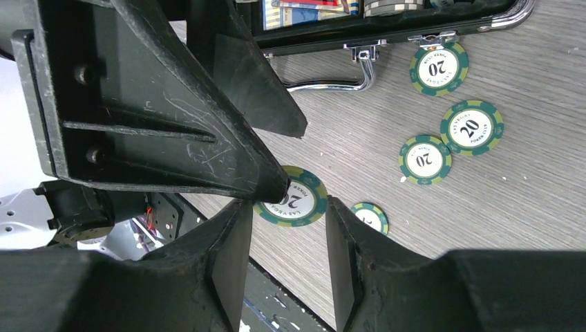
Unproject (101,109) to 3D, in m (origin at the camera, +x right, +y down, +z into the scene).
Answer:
(-0.069, -0.021, 0.107)

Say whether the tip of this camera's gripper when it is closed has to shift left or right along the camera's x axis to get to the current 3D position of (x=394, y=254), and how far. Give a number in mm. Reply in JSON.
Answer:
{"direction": "right", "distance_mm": 28}

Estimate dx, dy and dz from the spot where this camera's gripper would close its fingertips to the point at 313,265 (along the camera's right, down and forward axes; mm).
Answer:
(23, 90, 177)

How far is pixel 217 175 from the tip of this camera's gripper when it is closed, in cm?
4.2

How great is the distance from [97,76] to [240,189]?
6.5 cm

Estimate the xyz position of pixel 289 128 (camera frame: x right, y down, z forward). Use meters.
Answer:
(-0.003, -0.023, 0.179)

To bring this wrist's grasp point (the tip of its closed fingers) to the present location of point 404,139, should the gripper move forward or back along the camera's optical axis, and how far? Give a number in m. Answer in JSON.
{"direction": "forward", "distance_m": 0.095}

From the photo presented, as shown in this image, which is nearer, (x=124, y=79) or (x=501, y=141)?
(x=124, y=79)

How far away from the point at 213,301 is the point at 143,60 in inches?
3.21

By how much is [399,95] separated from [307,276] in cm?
21.4

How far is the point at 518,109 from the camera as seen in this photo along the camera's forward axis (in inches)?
7.75

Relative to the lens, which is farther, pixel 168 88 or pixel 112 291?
pixel 168 88

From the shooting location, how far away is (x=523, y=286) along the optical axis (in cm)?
3.2

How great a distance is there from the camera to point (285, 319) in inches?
14.45

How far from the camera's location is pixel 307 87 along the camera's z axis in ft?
0.912

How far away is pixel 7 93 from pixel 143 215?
34.9cm

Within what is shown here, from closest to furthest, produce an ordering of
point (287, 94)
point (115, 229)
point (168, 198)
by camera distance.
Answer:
point (287, 94), point (168, 198), point (115, 229)

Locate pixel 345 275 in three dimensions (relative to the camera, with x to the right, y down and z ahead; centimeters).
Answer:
(1.4, 3.0, 8.1)

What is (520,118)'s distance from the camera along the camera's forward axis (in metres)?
0.197

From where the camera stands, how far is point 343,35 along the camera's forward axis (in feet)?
0.722

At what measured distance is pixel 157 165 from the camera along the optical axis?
4.70 inches

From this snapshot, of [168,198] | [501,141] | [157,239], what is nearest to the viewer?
[501,141]

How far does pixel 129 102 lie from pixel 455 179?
0.726 ft

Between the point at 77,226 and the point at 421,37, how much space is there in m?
0.440

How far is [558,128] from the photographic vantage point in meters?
0.187

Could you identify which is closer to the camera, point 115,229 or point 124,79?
point 124,79

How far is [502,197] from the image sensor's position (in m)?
0.212
